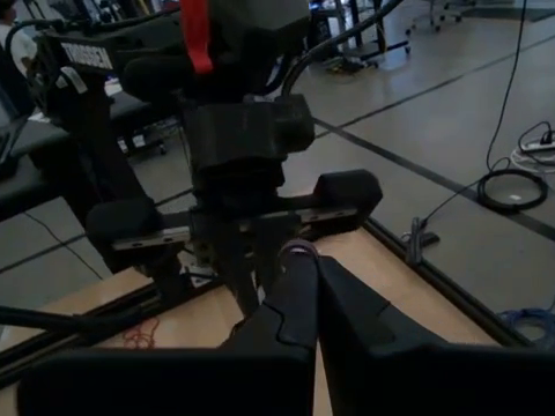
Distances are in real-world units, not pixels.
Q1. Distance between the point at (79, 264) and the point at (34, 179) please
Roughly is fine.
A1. Looks like 61 inches.

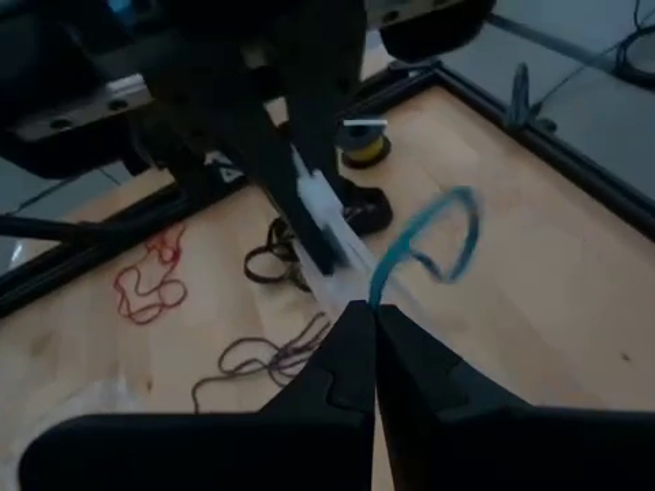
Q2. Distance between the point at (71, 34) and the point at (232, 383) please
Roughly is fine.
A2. Looks like 14 inches.

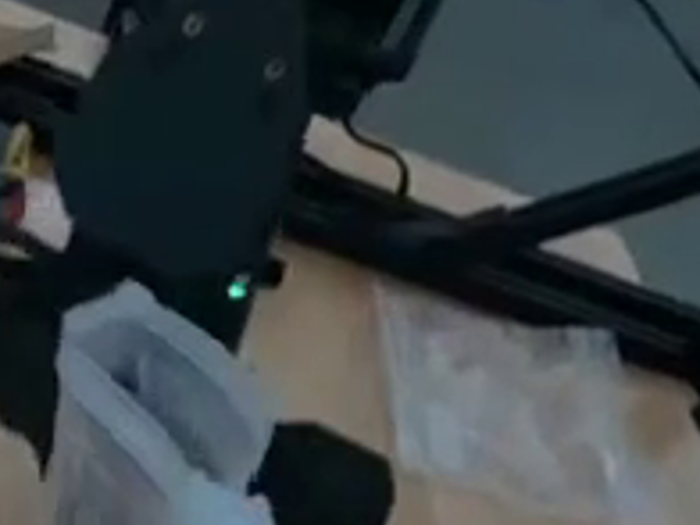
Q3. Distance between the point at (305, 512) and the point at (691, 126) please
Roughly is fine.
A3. Looks like 150 inches.

